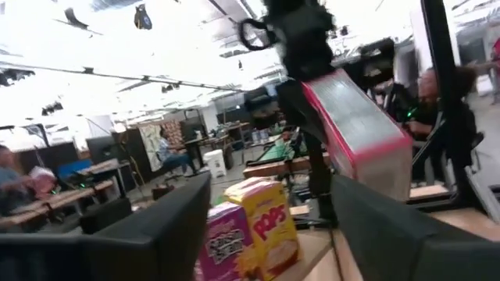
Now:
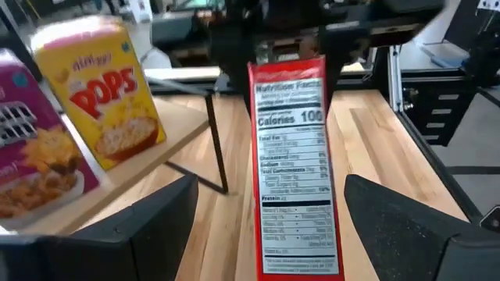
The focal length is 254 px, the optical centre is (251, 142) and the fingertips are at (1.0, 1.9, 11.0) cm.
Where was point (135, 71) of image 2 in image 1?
[285, 207]
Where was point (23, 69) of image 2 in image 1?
[243, 209]
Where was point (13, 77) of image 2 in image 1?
[239, 213]
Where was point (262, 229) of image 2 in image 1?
out of view
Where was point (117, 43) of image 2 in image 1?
[277, 190]
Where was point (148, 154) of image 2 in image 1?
[292, 271]
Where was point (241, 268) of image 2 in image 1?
out of view
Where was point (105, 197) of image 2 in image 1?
out of view
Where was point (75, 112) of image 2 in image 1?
[254, 236]
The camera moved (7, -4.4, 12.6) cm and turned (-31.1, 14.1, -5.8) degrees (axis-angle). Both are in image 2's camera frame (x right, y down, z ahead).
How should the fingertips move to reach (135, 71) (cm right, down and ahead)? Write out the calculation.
Match in image 1: (285, 207)
Lens distortion: small
Corrected for the turn = (285, 207) rotated by (31.1, -14.1, 5.8) degrees = (221, 65)
Disparity in x = 221 - 135 = 86 px
Pixels from centre = 221 - 251 = -30 px
Depth = (focal length * move right - pixels from centre * move ahead) / disparity = (254 * 7 - (-30) * 12.6) / 86 = (1778 - (-378)) / 86 = 2156 / 86 = 25.1 cm
Right of the camera ≈ -11.6 cm
Down from the camera ≈ -7.1 cm
From the fingertips = (right, down, depth) - fingertips = (-11.6, -7.1, 25.1) - (1.0, 1.9, 11.0) = (-12.6, -9.0, 14.1) cm
Is that point where the fingertips would close? no
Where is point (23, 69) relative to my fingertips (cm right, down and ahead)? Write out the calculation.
Match in image 1: (243, 209)
Lens distortion: small
Corrected for the turn = (243, 209) rotated by (31.1, -14.1, 5.8) degrees = (177, 62)
Disparity in x = 177 - 23 = 154 px
Pixels from centre = 177 - 251 = -74 px
Depth = (focal length * move right - pixels from centre * move ahead) / disparity = (254 * 7 - (-74) * 12.6) / 154 = (1778 - (-932.4)) / 154 = 2710.4 / 154 = 17.6 cm
Right of the camera ≈ -16.0 cm
Down from the camera ≈ -5.1 cm
From the fingertips = (right, down, depth) - fingertips = (-16.0, -5.1, 17.6) - (1.0, 1.9, 11.0) = (-17.0, -7.0, 6.6) cm
Is that point where the fingertips would close? no
